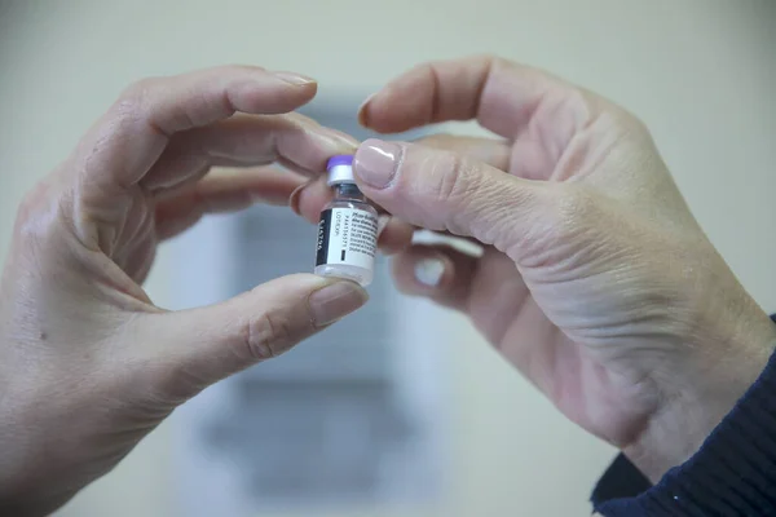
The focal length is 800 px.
Operator: Give an estimate of the overall length of the vial near (347, 228).
Options: 2.4 cm | 1.1 cm | 3.5 cm | 1.6 cm
Robot: 3.5 cm
Operator: What would you say the width of the vial near (347, 228) is?
Robot: 1.6 cm
Operator: How much distance separates the camera from the vial label near (347, 238)?
Options: 5.1 cm | 10.6 cm | 46.1 cm | 22.1 cm
Robot: 22.1 cm
